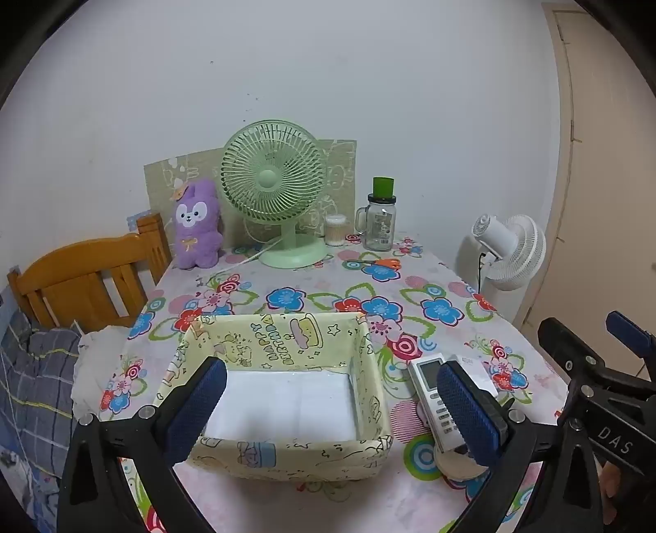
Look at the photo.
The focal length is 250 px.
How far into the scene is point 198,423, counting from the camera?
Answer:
about 7.7 cm
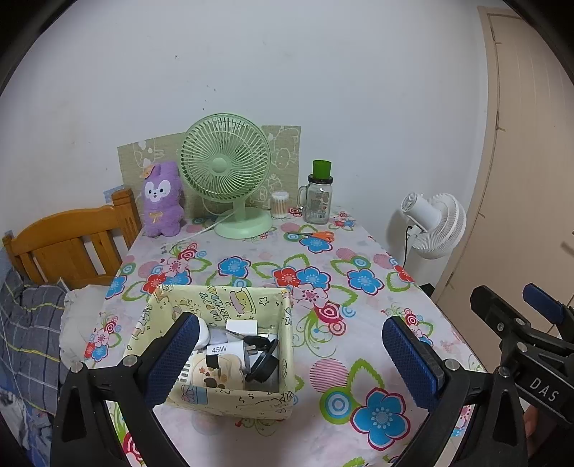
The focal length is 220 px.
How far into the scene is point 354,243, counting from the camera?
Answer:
about 58.0 cm
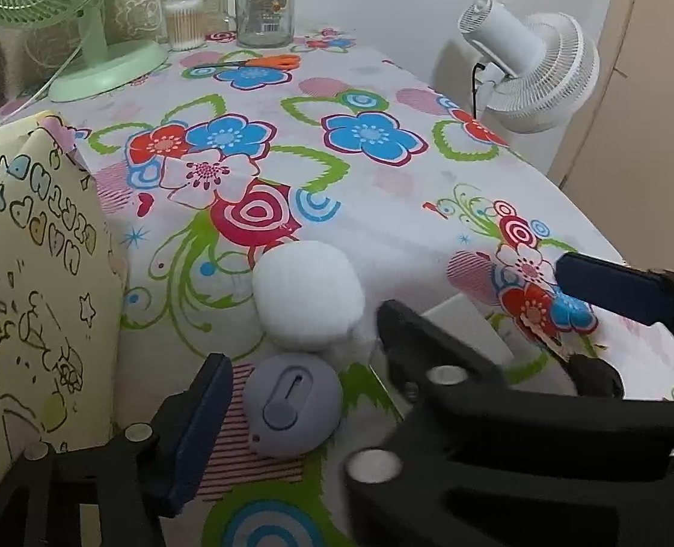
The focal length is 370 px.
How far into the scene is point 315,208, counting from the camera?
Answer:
about 21.4 cm
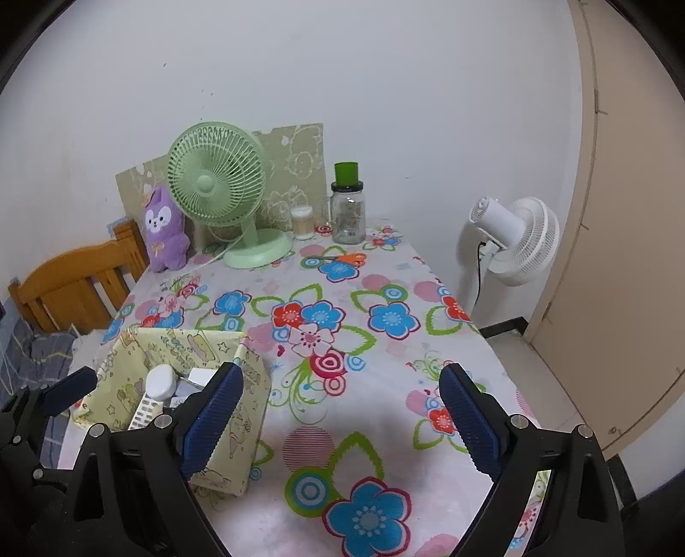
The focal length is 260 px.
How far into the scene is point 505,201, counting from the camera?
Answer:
about 76.4 cm
